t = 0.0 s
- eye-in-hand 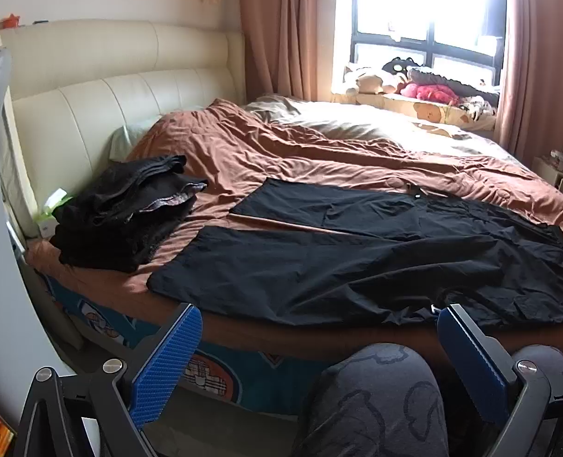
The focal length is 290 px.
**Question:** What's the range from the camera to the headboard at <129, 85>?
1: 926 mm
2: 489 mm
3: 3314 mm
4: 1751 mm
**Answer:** 1

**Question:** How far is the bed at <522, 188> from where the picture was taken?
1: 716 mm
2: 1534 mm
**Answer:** 1

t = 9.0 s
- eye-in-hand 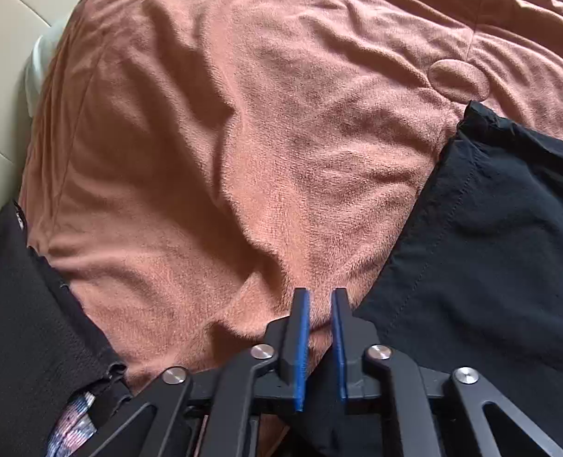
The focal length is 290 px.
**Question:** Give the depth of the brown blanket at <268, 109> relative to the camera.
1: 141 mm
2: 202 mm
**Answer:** 2

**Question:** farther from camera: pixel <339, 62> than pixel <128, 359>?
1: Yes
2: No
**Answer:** 1

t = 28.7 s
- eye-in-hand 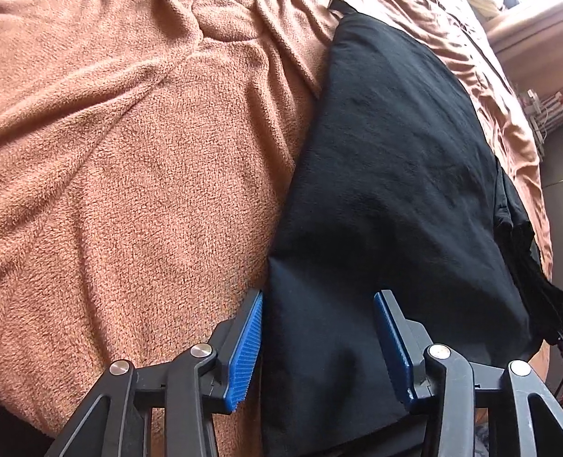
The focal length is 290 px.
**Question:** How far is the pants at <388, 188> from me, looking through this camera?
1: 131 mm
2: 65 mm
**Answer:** 1

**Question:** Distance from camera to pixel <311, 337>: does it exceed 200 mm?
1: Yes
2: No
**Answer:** 2

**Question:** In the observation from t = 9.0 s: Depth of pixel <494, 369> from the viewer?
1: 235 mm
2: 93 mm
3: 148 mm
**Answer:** 2

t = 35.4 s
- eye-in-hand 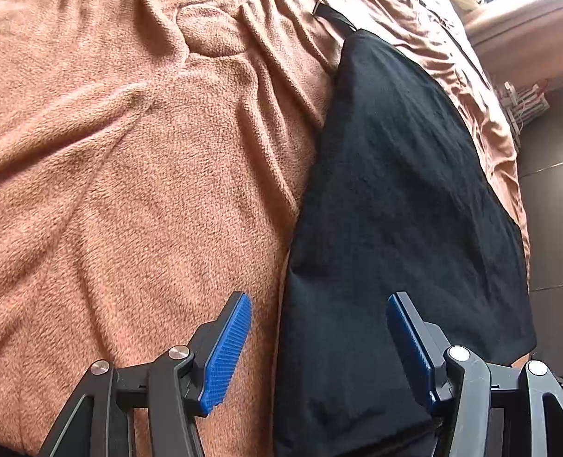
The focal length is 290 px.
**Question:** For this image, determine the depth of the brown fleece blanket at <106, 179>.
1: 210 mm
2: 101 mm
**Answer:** 2

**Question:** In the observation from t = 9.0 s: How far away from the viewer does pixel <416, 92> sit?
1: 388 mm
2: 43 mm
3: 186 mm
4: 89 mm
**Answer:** 3

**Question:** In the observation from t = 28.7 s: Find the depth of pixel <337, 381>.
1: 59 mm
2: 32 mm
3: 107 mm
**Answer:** 3

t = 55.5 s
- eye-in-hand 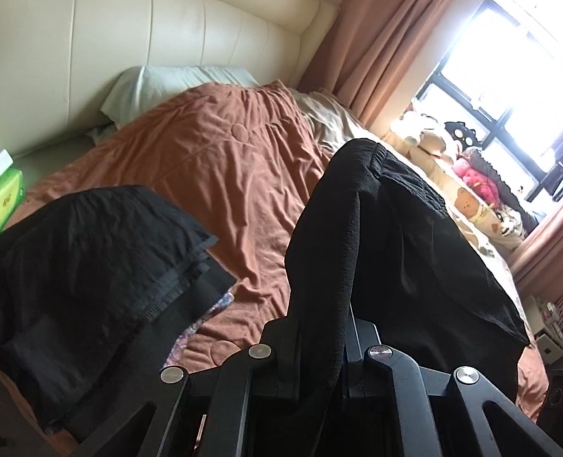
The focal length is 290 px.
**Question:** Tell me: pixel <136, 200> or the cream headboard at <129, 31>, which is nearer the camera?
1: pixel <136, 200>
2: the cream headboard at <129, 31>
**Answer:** 1

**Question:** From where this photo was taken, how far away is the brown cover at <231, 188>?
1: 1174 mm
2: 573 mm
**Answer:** 2

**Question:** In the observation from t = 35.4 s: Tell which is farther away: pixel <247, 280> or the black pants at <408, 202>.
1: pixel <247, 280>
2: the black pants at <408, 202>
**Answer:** 2

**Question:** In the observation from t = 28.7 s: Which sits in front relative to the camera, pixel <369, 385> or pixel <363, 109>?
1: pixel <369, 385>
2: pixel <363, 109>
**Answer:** 1

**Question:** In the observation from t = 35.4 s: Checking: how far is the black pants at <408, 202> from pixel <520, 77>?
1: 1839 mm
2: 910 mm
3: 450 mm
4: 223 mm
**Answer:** 1

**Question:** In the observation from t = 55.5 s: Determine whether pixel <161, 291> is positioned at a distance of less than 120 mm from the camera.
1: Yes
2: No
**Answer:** 2

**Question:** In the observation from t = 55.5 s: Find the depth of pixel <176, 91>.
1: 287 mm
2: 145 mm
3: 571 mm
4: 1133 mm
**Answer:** 3

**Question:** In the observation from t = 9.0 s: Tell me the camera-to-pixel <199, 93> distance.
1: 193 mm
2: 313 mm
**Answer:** 1

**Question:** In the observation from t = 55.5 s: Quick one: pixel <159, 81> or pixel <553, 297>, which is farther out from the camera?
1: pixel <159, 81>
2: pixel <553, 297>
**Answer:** 2

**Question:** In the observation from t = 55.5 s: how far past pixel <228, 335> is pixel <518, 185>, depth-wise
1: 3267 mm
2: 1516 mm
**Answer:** 2

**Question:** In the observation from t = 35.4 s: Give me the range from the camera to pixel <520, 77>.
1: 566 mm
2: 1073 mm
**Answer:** 2

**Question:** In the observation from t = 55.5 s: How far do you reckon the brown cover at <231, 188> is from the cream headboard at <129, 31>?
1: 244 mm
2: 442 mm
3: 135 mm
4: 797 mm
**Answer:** 2

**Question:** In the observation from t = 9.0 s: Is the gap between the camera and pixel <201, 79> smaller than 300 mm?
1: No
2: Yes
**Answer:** 2

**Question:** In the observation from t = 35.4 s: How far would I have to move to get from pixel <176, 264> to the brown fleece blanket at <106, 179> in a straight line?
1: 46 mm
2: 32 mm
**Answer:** 1

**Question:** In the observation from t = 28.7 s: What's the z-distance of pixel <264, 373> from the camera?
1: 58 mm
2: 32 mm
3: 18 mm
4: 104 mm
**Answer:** 4

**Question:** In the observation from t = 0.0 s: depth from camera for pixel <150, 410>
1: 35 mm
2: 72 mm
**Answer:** 2

